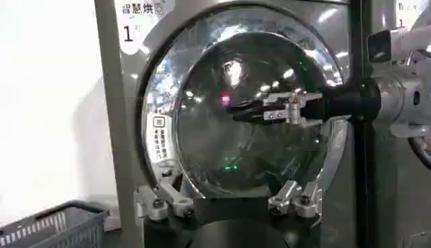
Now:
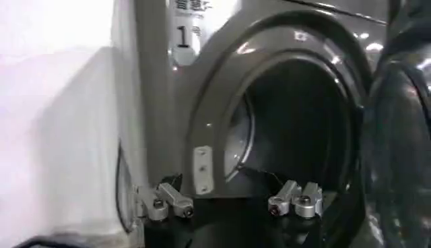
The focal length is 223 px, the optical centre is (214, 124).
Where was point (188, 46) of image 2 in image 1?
[133, 40]
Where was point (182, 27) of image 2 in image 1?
[127, 27]
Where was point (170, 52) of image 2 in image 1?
[119, 45]
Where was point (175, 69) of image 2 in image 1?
[124, 56]
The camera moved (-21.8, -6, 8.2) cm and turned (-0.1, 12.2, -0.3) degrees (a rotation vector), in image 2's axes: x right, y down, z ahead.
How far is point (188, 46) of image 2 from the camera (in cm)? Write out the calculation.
Match in image 1: (133, 40)
Lens distortion: small
Without the rotation = (133, 40) rotated by (0.1, -12.2, 0.3) degrees = (74, 30)
Parallax in x = 74 - 188 = -114 px
Pixels from centre = 74 - 214 = -140 px
Depth = (focal length * move right - pixels from centre * move ahead) / parallax = (223 * (-21.8) - (-140) * 8.2) / (-114) = (-4861.4 - (-1148)) / (-114) = -3713.4 / (-114) = 32.6 cm
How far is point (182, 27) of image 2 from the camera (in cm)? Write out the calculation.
Match in image 1: (127, 27)
Lens distortion: small
Without the rotation = (127, 27) rotated by (0.1, -12.2, 0.3) degrees = (67, 14)
Parallax in x = 67 - 182 = -115 px
Pixels from centre = 67 - 214 = -147 px
Depth = (focal length * move right - pixels from centre * move ahead) / parallax = (223 * (-21.8) - (-147) * 8.2) / (-115) = (-4861.4 - (-1205.4)) / (-115) = -3656 / (-115) = 31.8 cm
